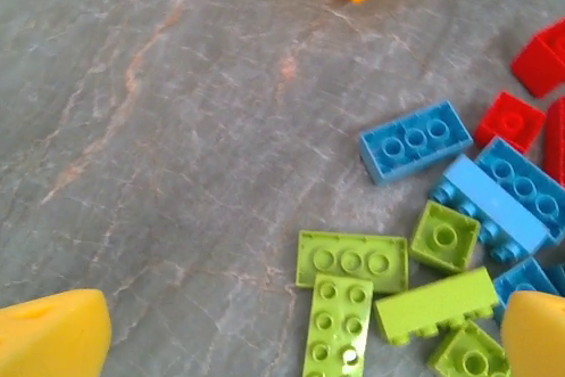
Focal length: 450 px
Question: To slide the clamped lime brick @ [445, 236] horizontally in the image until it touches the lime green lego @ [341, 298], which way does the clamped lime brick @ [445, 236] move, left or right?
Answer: left

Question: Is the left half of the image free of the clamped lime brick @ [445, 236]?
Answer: yes

